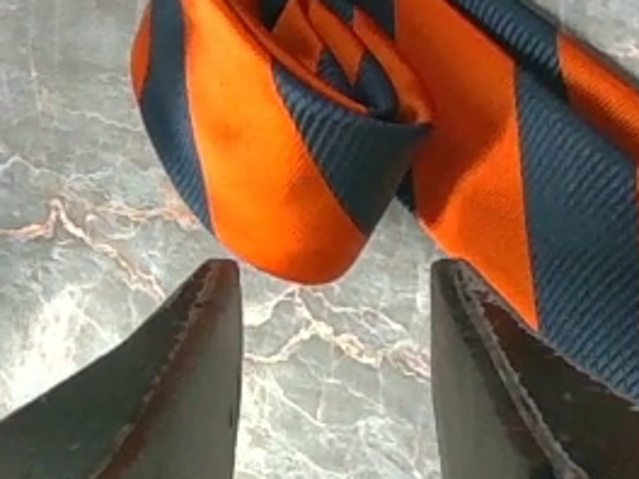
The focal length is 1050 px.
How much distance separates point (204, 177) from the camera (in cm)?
16.5

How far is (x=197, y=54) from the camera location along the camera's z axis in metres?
0.159

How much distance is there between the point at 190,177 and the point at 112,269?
0.086 m

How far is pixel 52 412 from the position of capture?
0.091 metres

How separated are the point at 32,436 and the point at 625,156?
0.098 meters

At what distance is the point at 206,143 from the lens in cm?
16.2

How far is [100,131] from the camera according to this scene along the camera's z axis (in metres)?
0.243

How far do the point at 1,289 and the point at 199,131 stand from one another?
13.8cm

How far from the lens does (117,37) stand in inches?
9.21

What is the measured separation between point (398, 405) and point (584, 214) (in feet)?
0.198

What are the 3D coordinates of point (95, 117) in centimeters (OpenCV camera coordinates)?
(-5.2, -2.9, 24.3)

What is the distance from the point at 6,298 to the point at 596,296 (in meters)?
0.175

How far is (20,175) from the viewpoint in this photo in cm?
26.6

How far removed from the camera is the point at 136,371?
0.102 metres

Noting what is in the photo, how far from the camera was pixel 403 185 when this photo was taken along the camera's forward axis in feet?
0.585

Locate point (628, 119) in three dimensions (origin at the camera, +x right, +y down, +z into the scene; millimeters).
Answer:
(46, -18, 153)

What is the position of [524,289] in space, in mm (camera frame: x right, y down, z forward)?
(32, 7, 163)
